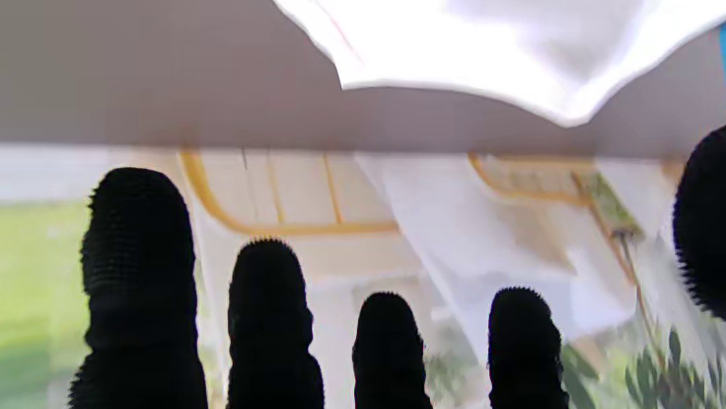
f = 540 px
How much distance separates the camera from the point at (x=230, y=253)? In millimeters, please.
392 mm
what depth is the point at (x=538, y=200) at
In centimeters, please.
62.5 cm
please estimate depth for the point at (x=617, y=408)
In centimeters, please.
54.8 cm
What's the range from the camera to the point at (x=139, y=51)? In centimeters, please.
24.0 cm
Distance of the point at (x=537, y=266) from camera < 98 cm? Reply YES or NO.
YES
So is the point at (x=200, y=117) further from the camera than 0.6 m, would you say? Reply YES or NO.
NO
